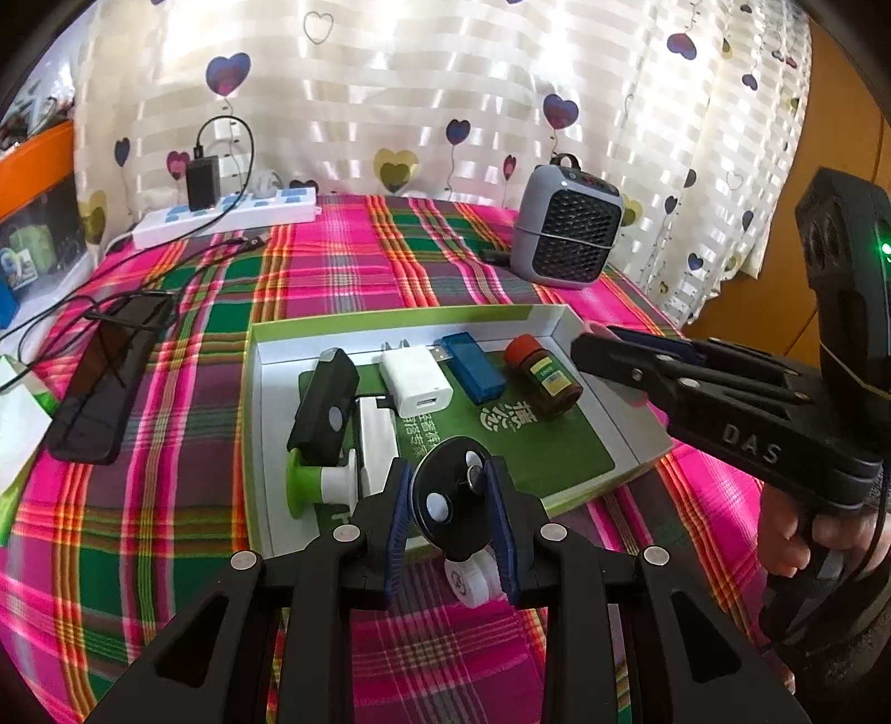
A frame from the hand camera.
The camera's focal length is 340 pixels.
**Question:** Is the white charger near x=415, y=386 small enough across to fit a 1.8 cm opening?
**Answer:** no

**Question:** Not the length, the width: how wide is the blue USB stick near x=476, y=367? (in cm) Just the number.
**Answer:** 2.5

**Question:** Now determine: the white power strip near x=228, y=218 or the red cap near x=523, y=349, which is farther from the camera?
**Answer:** white power strip

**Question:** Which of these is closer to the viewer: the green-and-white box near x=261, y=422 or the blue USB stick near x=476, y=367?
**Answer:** green-and-white box

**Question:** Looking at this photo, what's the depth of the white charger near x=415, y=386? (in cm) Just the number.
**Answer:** 19.3

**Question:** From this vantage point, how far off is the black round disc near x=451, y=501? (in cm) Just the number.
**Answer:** 11.0

